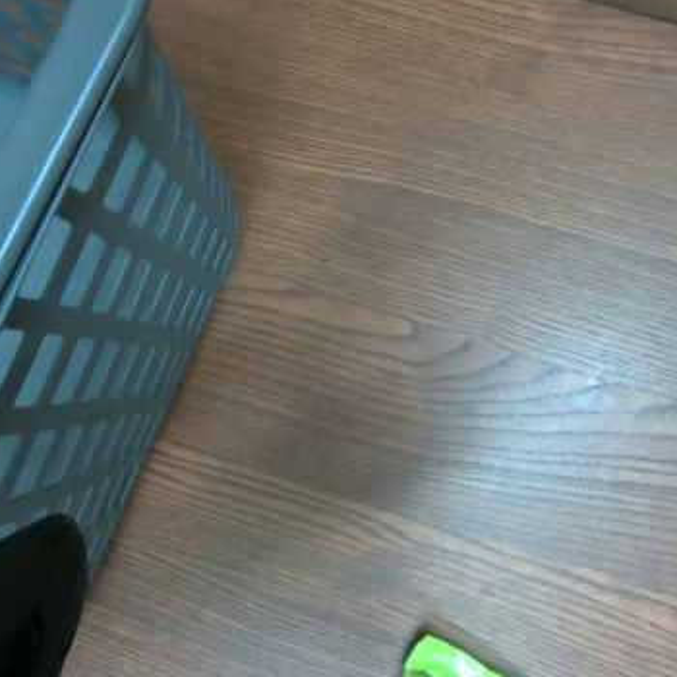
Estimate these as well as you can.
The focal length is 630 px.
How far is the grey basket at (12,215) laterally from where the fingertips are in m? Format: JSON Count left as positive. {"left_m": 0.095}
What is the depth gap between the gripper fingertips and the grey basket, along the approach direction only in m? Format: JSON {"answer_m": 0.077}
